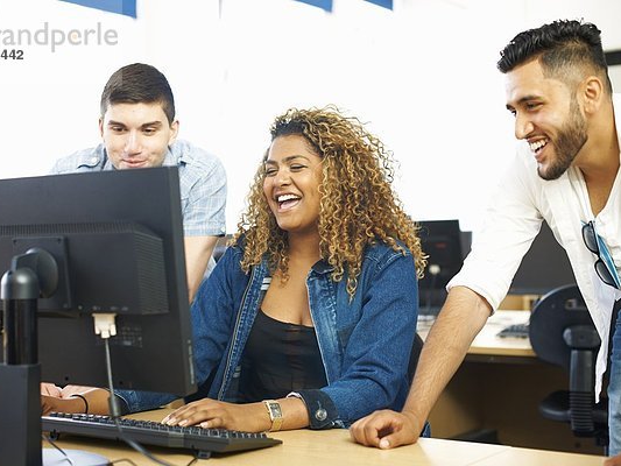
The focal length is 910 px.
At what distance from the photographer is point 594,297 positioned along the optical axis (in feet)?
7.52

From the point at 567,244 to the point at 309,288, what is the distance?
63 cm

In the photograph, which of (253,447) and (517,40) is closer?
(253,447)

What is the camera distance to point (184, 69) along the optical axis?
5.11 meters

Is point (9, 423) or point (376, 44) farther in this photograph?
point (376, 44)

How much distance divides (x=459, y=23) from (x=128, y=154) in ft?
16.5

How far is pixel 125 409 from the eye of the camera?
195 centimetres

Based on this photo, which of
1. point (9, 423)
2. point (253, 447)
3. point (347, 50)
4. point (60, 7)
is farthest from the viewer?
point (347, 50)

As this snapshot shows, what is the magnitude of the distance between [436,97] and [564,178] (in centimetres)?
503

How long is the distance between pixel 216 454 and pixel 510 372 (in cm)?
294

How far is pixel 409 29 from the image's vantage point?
7.17 m

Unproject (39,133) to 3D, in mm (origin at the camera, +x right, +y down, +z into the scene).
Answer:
(-1277, -469, 4269)

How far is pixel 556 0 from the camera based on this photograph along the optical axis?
21.7ft

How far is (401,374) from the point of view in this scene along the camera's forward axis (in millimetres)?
1964

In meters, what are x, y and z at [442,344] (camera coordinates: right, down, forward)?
(0.30, 0.25, 2.08)

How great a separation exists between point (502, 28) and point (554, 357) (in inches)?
157

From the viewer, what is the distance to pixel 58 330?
1.48 meters

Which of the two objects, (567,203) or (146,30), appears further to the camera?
(146,30)

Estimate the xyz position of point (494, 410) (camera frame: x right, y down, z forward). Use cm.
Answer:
(86, 83, 430)

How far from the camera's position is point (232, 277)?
2.26m

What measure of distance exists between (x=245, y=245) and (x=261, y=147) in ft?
11.0

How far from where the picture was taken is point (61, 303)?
1375 millimetres

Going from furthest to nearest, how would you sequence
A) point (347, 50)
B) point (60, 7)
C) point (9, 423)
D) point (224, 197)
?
point (347, 50) > point (60, 7) > point (224, 197) > point (9, 423)
